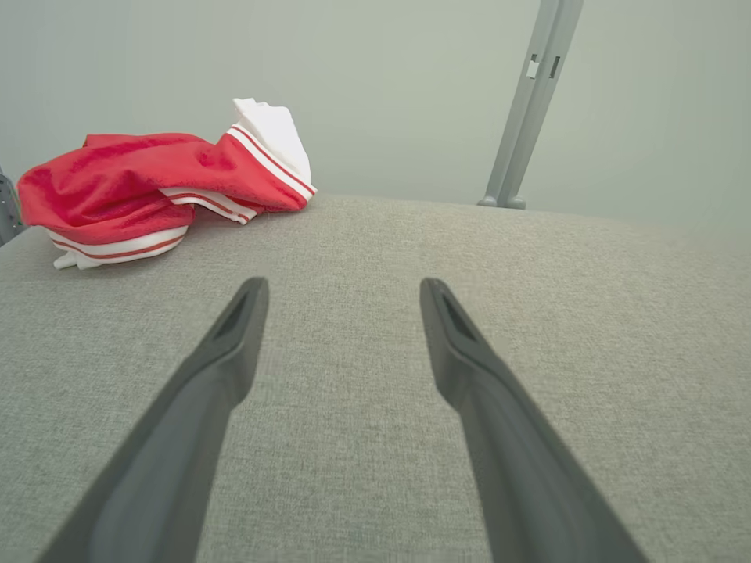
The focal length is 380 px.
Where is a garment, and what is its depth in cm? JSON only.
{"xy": [111, 196], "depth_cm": 25.4}
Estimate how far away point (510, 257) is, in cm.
30.3
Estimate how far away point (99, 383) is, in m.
0.192
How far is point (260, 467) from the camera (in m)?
0.163
